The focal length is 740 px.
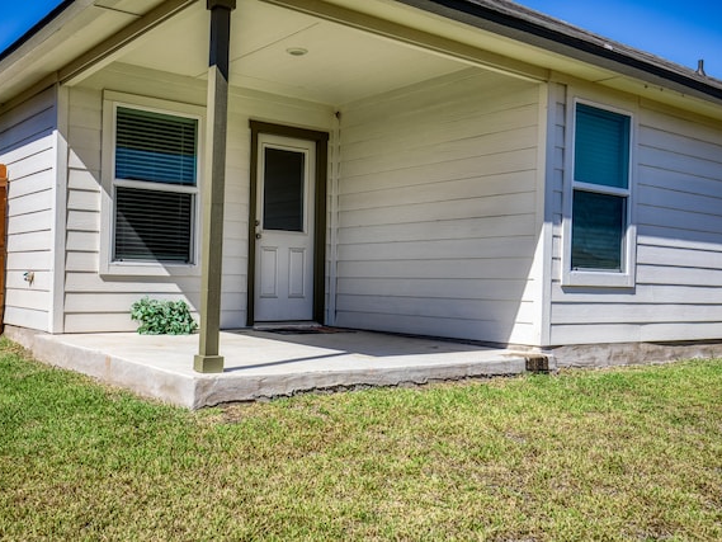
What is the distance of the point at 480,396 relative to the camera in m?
5.01

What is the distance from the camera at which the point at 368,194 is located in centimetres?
802

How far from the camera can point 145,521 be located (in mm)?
2747

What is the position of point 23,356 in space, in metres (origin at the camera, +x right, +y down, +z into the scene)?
(-3.01, 0.76, 6.57)

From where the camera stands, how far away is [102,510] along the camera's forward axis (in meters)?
2.82

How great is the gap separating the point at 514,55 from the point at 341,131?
2.78 metres

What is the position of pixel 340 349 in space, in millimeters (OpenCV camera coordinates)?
(-166, 644, 6064)

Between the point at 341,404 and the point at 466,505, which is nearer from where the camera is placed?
the point at 466,505

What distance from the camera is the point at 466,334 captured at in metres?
6.90

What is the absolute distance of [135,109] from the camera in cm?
703

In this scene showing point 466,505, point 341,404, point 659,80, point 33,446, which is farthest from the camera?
point 659,80

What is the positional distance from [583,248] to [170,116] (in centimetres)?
411

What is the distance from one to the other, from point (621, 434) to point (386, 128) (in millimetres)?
4486

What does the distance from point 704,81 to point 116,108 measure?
18.5ft

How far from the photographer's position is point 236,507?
2.94 m

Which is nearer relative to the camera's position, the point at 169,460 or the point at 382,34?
the point at 169,460

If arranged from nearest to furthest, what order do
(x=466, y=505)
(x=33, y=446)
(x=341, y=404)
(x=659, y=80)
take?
(x=466, y=505), (x=33, y=446), (x=341, y=404), (x=659, y=80)

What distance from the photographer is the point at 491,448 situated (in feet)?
12.6

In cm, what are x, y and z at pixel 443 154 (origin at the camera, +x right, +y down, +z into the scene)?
(80, -113, 717)

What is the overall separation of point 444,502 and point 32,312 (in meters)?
5.24

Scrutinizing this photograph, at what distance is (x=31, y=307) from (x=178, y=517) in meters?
4.89

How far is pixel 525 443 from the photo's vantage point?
13.0 ft
